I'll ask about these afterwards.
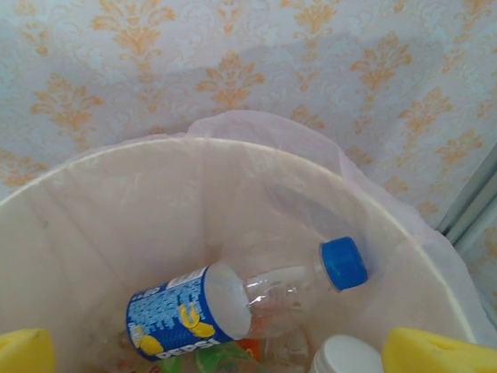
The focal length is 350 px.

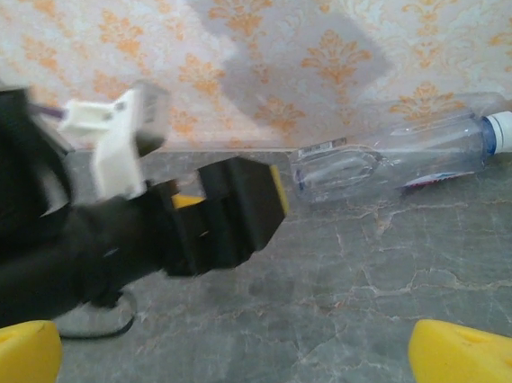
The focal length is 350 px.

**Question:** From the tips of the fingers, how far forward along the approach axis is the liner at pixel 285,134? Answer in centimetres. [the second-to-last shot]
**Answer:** The liner at pixel 285,134 is 15.2 cm ahead.

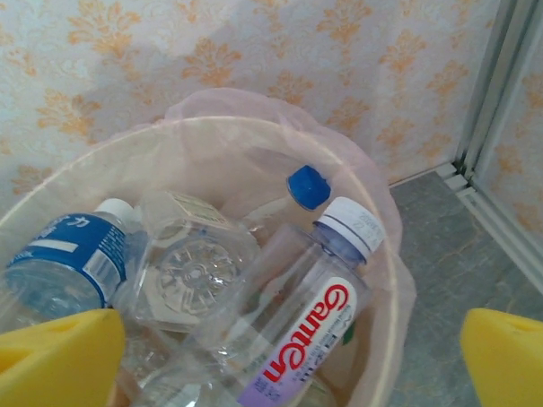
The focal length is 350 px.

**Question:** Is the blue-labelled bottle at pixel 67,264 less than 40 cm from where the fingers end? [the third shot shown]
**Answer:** Yep

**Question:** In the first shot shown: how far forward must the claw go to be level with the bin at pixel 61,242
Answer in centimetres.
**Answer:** Around 14.1 cm forward.

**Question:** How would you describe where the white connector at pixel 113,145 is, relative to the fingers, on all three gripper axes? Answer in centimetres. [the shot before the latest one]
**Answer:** It's 7.7 cm left, 0.8 cm up and 15.1 cm forward.

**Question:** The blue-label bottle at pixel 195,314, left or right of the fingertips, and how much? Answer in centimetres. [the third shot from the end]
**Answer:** 1.5 cm left.

